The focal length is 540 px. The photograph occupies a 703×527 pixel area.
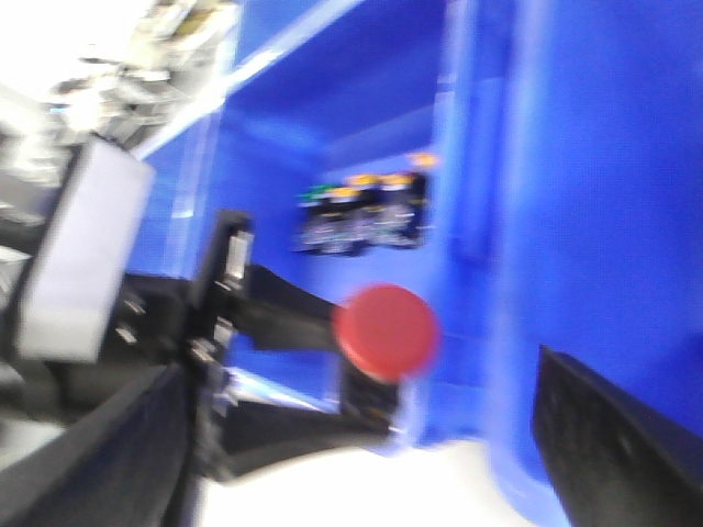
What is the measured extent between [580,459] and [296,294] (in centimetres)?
15.1

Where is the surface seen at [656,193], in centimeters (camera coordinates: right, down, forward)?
(16.7, -3.3, 30.2)

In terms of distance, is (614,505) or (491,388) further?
(491,388)

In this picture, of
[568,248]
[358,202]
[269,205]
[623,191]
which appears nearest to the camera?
[568,248]

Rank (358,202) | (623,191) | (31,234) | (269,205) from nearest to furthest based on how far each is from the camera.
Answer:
(31,234)
(623,191)
(358,202)
(269,205)

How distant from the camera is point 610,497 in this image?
88 millimetres

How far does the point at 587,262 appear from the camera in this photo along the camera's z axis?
10.31 inches

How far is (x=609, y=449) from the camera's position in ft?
0.286

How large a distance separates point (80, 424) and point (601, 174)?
25.9 cm

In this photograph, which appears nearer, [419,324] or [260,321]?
[419,324]

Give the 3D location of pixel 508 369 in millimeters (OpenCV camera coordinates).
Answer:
(64, 49, 226)

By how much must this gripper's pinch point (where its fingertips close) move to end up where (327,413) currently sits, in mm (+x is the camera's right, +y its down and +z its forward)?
(-12, 35, 106)

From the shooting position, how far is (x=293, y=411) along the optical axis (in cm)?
21.6

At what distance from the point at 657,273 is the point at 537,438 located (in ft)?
0.716

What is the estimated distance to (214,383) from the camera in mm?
210

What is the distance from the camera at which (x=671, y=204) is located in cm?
31.0

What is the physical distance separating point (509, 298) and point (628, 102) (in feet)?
0.466

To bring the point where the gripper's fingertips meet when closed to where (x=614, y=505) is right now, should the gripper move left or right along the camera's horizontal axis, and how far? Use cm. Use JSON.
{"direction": "right", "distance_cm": 4.0}

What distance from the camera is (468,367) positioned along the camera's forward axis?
29.7cm

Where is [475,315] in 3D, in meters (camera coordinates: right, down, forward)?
(0.066, 0.035, 0.298)

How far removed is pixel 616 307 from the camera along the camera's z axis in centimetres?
27.0

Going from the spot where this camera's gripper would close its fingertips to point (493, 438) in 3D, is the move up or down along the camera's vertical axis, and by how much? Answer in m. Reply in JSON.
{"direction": "down", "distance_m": 0.044}

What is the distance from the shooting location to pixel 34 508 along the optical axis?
0.219ft

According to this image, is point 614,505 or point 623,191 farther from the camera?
point 623,191

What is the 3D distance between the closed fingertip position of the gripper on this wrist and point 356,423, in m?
0.107

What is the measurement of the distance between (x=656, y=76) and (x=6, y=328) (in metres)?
0.345

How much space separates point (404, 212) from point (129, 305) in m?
0.332
